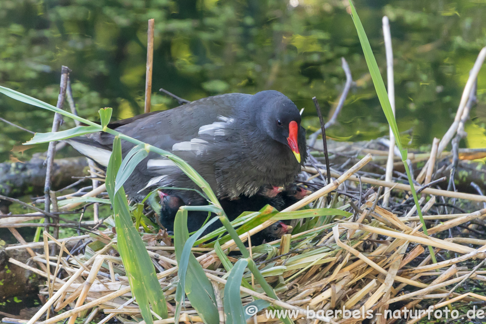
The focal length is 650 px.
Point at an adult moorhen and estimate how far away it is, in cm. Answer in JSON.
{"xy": [212, 144], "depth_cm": 79.5}
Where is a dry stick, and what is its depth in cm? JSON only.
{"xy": [392, 103], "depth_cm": 89.1}
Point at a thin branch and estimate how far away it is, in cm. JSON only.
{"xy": [52, 144], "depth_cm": 80.6}
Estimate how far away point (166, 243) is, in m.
0.734
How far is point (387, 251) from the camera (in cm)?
71.2
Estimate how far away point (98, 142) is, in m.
0.851
